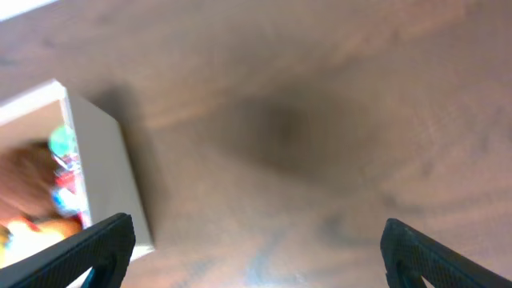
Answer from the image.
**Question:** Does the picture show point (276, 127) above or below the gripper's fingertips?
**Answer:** Point (276, 127) appears above the gripper's fingertips in the picture.

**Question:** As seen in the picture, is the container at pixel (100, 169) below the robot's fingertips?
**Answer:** No.

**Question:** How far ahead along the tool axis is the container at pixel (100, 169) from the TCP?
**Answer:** 15.9 cm from the fingertips.

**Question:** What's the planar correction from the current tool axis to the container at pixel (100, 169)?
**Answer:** It's 16.0 cm to the left and 6.5 cm down in the gripper's frame.

